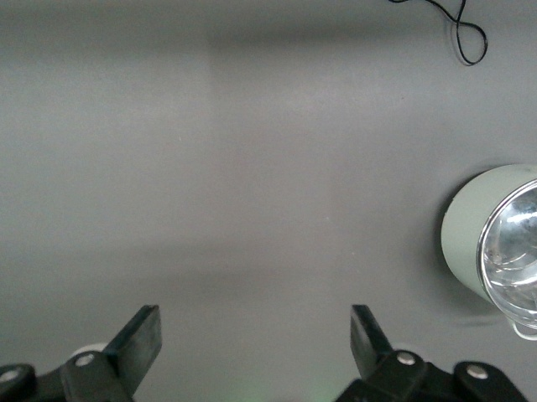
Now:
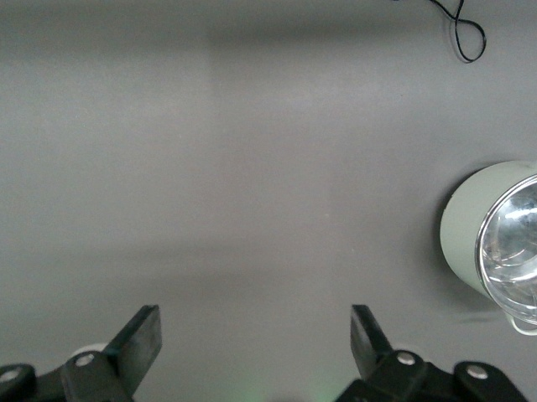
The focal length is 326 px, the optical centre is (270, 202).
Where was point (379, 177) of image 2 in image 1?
[380, 180]
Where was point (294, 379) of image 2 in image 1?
[294, 383]
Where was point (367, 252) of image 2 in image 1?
[367, 255]
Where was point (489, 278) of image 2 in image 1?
[490, 282]
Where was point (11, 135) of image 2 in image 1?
[10, 137]
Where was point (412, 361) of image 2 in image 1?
on the gripper
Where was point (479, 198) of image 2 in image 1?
[480, 202]
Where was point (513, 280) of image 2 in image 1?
[514, 284]
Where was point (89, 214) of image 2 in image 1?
[88, 217]
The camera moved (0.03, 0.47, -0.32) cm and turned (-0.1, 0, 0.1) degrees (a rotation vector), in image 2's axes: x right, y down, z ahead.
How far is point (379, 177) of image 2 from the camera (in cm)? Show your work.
Same point in image 1: (380, 180)
Lens distortion: small
Corrected for the turn = (380, 180) rotated by (0.1, 0, -0.1) degrees = (380, 179)
Disparity in y = 179 - 177 = 2 px, too small to triangulate
Estimated depth: about 59.7 cm
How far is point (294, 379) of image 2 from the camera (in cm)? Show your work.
Same point in image 1: (294, 383)
Lens distortion: small
Corrected for the turn = (294, 383) rotated by (0.1, 0, -0.1) degrees = (294, 382)
Disparity in y = 382 - 379 = 3 px, too small to triangulate
Estimated depth: about 67.5 cm
